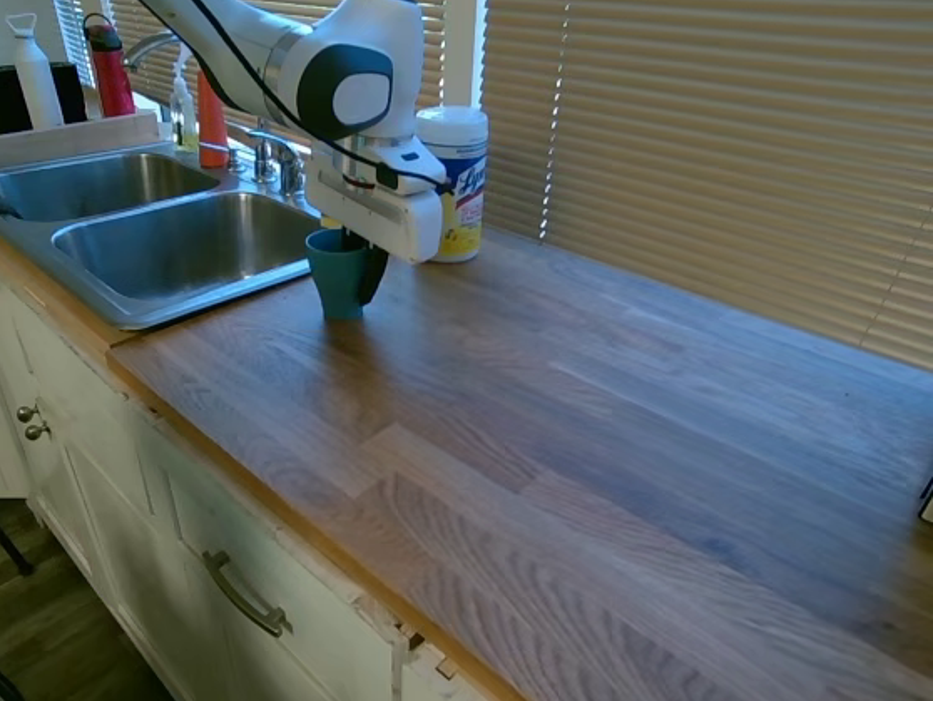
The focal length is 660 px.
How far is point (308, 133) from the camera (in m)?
0.59
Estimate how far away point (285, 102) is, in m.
0.58
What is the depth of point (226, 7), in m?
0.59
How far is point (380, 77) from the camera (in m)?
0.59
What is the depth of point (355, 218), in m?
0.75
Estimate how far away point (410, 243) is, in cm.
69.6
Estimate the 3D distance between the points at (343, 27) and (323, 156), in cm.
19.0
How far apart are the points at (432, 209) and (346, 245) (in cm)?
14.7
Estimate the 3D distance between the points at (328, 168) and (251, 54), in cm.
18.0
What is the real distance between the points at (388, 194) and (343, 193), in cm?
8.9
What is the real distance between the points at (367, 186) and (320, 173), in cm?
9.4
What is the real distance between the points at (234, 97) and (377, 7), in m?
0.16
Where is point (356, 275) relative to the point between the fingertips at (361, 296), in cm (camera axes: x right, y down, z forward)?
-0.5, -2.5, -1.5
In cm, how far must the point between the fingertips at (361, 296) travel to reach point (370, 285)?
3.9
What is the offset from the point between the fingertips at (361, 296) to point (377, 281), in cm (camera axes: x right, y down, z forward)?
2.0, -1.5, -3.0
